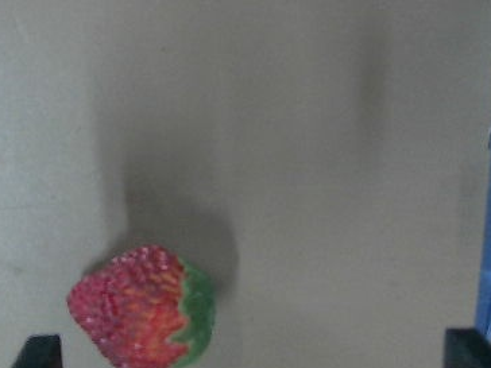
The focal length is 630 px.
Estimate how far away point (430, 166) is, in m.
0.179
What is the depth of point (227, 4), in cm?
16.4
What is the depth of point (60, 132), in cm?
17.0
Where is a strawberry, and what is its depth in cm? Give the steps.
Pixel: (143, 308)
Endpoints: (111, 262), (191, 360)
Size in the image = sqrt((191 - 111)^2 + (360 - 262)^2) = 127 px
Physical size ≈ 3.2 cm
Depth = focal length * physical size / size in the image = 630 * 3.2 / 127 = 15.9 cm
